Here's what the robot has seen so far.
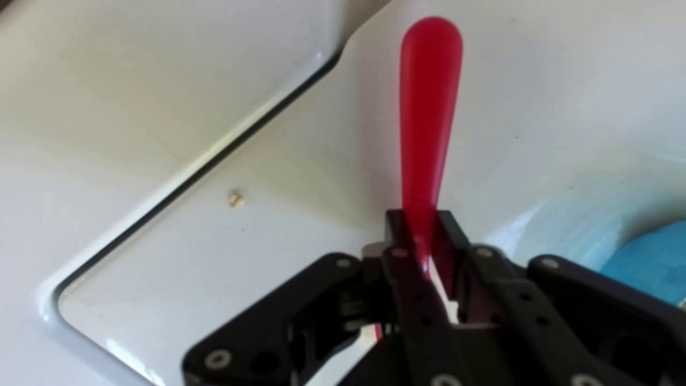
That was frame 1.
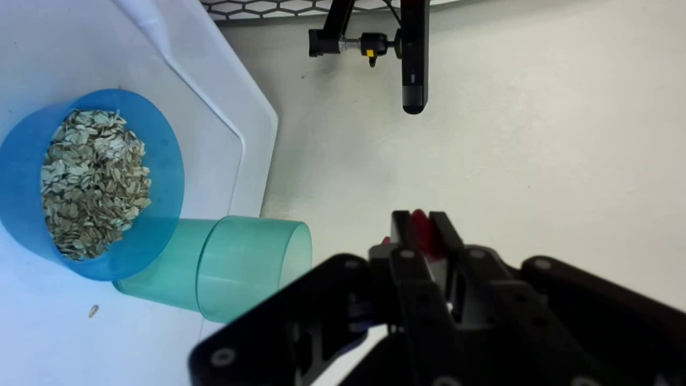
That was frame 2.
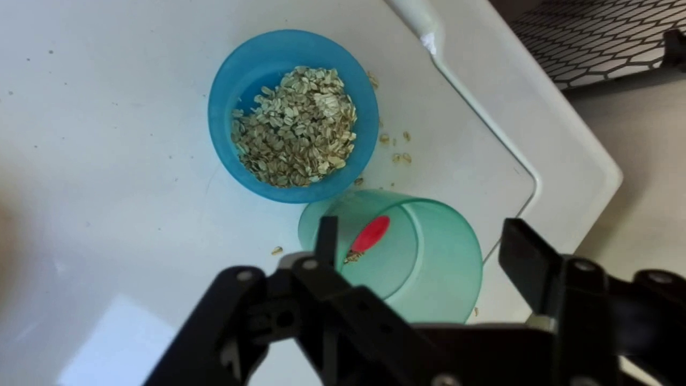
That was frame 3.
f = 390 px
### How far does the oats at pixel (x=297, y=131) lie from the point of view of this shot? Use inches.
approximately 12.2 inches

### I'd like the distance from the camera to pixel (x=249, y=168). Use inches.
approximately 11.4 inches

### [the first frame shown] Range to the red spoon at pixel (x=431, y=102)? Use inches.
approximately 5.3 inches

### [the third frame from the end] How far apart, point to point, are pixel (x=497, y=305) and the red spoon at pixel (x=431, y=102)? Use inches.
approximately 2.8 inches

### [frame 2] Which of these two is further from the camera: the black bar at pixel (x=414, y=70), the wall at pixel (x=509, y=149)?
the wall

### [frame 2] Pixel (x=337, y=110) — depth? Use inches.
approximately 26.7 inches

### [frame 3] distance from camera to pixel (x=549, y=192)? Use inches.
approximately 16.3 inches

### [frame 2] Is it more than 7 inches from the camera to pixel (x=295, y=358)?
no

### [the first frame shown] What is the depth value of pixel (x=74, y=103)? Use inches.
approximately 5.8 inches

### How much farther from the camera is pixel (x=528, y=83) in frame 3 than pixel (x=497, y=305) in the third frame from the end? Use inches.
11.5 inches

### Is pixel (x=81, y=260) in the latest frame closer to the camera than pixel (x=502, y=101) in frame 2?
yes

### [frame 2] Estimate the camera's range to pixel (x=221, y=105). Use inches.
approximately 17.5 inches

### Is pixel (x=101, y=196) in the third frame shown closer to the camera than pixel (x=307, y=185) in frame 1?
no

